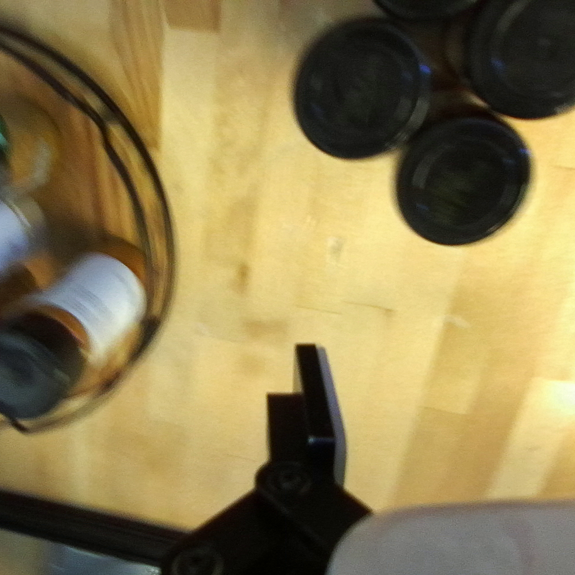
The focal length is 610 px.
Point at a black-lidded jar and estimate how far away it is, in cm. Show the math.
Position in the image: (464, 170)
Opposite edges: (410, 144), (514, 214)
Size in pixels = √((514 - 410)² + (214 - 144)²) = 125 px
Real size ≈ 4.2 cm
Distance = focal length × real size / size in pixels = 610 × 4.2 / 125 = 20.5 cm
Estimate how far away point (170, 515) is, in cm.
44.6
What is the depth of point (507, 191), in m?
0.20
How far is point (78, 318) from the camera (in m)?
0.26
